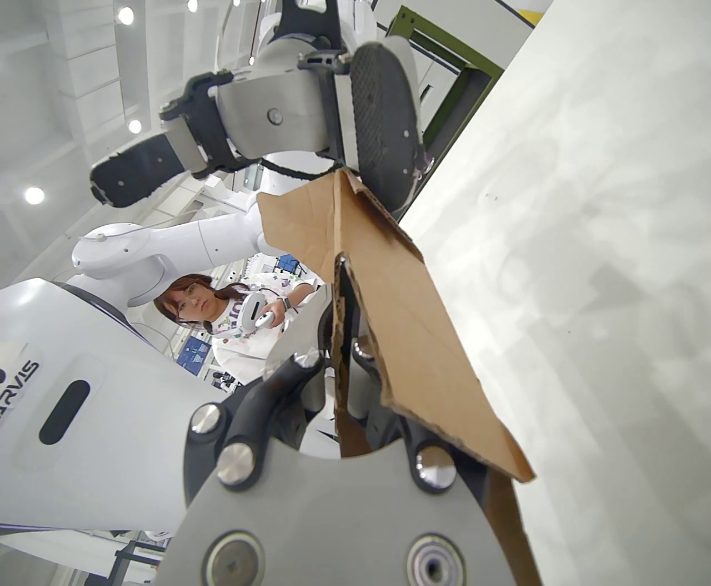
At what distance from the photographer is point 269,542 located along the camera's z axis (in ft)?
0.155

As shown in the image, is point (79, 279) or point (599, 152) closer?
point (599, 152)

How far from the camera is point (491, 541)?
4.7cm

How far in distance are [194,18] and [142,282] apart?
18.658 ft

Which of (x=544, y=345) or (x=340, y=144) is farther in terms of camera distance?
(x=544, y=345)

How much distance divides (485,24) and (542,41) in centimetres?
98.8

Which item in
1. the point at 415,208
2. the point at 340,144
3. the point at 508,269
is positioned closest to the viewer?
the point at 340,144

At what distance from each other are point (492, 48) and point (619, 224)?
1275 millimetres

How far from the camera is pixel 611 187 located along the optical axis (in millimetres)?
197

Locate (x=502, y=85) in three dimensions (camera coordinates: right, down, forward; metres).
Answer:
(0.223, -0.284, 0.383)

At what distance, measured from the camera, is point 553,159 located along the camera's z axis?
0.259 m

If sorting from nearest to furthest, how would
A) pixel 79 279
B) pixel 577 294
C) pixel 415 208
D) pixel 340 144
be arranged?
pixel 340 144 < pixel 577 294 < pixel 79 279 < pixel 415 208

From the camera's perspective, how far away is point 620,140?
0.199 metres

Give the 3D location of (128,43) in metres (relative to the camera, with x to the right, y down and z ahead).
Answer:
(-3.182, -3.235, 3.308)

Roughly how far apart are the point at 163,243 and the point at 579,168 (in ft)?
1.866

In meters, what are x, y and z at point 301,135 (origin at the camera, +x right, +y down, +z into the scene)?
(-0.029, -0.076, 0.144)

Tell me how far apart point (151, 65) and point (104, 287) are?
5147 millimetres

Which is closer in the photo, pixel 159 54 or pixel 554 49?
pixel 554 49

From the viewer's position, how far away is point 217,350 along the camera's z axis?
964mm

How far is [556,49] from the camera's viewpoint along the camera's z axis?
0.957 feet

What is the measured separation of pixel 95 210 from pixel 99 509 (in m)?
5.198

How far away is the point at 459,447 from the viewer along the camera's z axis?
0.210ft

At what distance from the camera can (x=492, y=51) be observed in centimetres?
103.3
